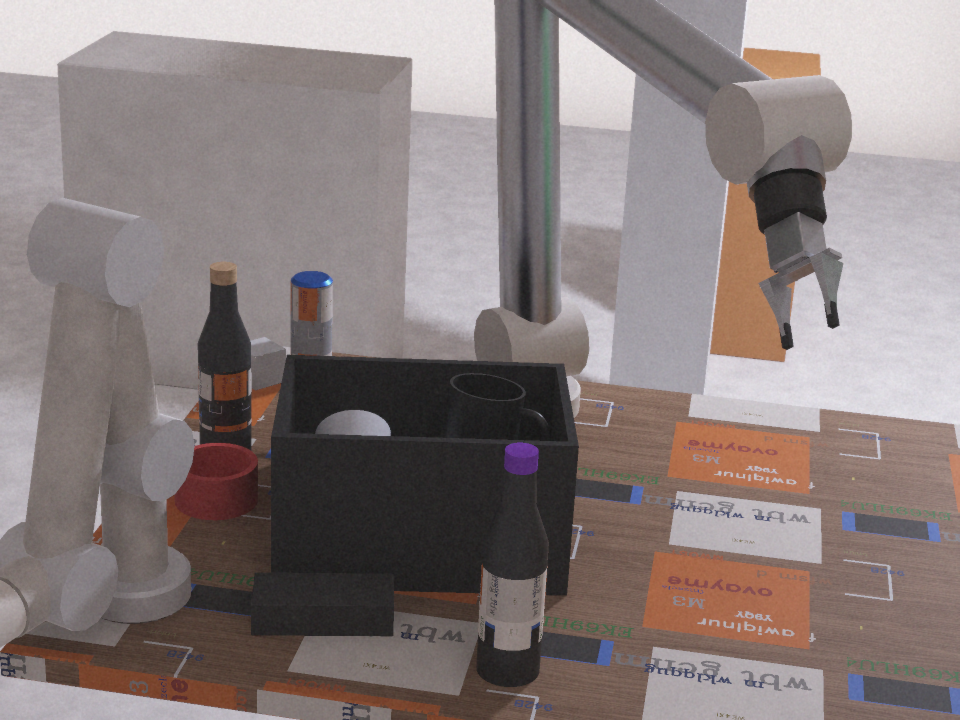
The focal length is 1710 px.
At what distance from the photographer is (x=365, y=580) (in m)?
1.679

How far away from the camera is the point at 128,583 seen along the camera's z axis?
165.4cm

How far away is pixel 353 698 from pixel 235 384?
0.497 meters

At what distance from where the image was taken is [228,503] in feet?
6.045

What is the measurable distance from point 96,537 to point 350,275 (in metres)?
2.085

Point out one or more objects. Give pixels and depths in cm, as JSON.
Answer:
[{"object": "box", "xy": [322, 604], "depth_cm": 163.5}, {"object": "bottle", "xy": [513, 577], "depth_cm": 153.8}]

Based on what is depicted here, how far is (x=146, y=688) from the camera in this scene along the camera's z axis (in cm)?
158.8

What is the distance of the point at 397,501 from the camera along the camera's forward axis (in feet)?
5.543

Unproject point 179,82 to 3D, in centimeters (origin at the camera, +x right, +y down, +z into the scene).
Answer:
(-65.8, -60.8, 374.0)

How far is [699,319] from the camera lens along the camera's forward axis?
3.543m

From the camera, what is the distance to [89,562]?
1.562 meters

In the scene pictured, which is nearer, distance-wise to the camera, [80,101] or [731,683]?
[731,683]

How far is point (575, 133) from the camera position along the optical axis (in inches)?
243.96

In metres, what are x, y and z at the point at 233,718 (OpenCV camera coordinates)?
(-0.412, 0.599, 2.855)

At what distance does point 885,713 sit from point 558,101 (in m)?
0.818

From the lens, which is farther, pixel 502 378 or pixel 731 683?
pixel 502 378

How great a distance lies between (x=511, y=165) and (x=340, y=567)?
22.01 inches

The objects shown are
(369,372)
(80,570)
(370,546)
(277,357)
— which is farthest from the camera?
(277,357)
